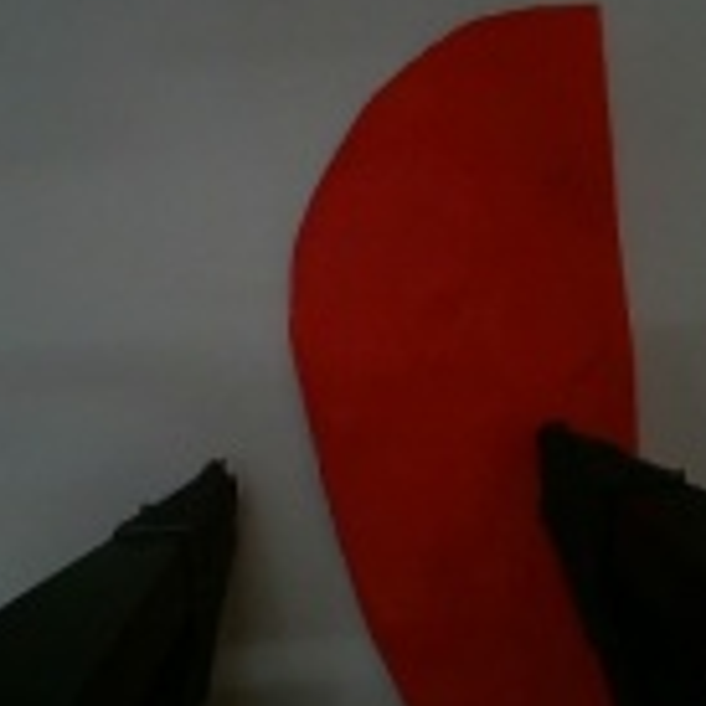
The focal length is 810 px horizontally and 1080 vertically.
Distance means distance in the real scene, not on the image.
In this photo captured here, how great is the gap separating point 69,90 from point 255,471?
0.067 m

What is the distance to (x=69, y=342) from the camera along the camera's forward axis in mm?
155

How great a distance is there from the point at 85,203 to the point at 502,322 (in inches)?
3.23

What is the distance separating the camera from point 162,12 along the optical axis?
16.2 centimetres

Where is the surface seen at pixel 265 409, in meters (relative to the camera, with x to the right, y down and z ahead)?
(-0.016, 0.008, 0.154)

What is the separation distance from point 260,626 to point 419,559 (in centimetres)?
3.1

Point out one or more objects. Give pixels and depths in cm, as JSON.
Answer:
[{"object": "white board", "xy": [23, 157], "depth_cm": 15.9}, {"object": "dough", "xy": [492, 363], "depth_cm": 14.9}]

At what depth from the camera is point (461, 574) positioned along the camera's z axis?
0.145m

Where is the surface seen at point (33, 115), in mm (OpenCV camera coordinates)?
(-63, -35, 160)

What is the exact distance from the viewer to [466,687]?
14.3 centimetres

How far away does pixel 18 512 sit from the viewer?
0.152 m

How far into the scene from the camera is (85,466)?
0.153 meters

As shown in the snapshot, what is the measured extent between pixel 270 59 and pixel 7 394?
0.230ft

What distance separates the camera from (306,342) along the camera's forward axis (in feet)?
0.493

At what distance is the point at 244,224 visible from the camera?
0.517ft
